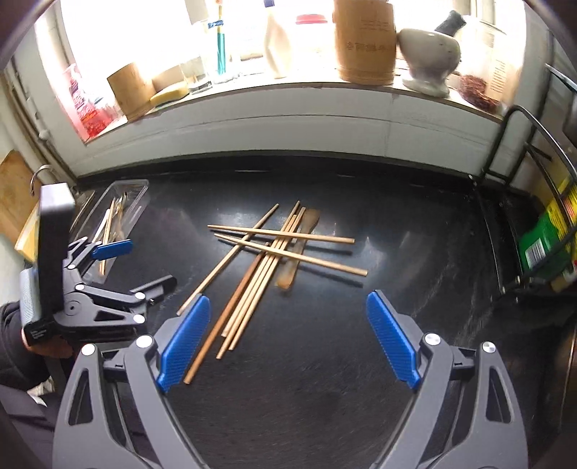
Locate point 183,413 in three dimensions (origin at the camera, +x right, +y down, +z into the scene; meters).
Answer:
(-0.139, 0.230, 0.195)

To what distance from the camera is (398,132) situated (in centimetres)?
30.0

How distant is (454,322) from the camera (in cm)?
21.6

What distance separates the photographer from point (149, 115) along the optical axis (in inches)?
14.27

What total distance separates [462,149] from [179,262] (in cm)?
52.1

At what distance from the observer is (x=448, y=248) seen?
27.7 cm

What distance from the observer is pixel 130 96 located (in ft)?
1.021

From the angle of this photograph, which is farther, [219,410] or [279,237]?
[279,237]

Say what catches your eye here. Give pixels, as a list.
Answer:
- wooden board (14,195)
- window sill (306,78)
- black wire rack (534,217)

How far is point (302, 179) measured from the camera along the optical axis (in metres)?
0.397

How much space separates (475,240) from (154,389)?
421 mm

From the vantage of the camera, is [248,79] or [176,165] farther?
[176,165]

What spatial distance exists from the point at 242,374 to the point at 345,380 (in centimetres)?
12.1

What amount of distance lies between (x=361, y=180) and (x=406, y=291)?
0.694 ft

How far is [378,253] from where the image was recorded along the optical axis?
0.958ft

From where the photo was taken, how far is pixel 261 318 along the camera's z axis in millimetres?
265

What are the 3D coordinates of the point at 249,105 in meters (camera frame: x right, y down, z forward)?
(-0.068, -0.225, 0.324)
